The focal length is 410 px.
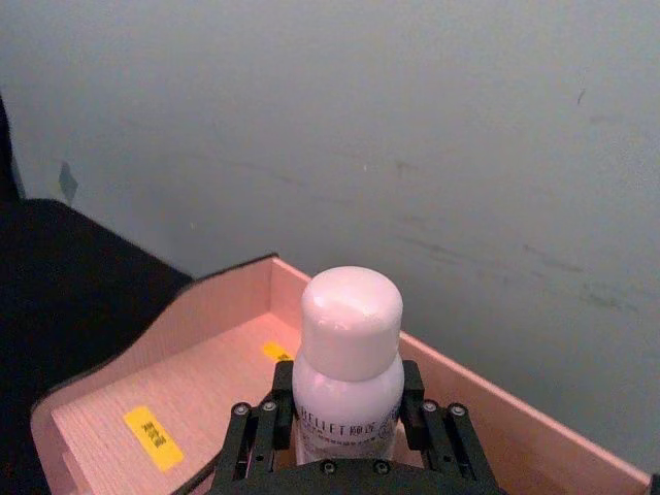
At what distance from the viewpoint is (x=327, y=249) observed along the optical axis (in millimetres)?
398

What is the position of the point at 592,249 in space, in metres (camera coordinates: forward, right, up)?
(0.263, 0.173, -0.001)

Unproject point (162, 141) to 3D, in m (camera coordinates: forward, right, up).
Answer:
(0.503, -0.205, 0.132)

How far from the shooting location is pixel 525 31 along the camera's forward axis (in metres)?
0.25

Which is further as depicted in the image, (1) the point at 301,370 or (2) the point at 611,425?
(2) the point at 611,425

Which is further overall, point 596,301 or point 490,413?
point 596,301

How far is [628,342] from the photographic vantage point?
0.27 meters

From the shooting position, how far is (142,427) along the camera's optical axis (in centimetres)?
24.1

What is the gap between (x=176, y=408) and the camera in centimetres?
25.6

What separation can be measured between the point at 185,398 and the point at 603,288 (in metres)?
0.29

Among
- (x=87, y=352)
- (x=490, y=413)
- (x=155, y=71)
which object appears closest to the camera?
(x=490, y=413)

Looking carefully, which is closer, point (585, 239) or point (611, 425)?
point (585, 239)

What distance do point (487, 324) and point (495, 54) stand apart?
0.650 ft

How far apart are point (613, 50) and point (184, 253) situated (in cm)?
49.9

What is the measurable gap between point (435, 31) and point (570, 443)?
0.26 metres

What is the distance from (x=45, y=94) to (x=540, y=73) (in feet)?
2.36

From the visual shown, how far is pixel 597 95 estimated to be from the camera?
0.775 ft

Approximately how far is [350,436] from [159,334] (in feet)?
0.63

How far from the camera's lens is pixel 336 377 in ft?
0.42

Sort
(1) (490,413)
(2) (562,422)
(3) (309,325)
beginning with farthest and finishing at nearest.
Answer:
1. (2) (562,422)
2. (1) (490,413)
3. (3) (309,325)

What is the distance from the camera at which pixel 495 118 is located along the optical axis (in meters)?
0.27

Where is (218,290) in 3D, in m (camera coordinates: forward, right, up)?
(0.307, -0.083, -0.032)

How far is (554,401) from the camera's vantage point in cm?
31.1
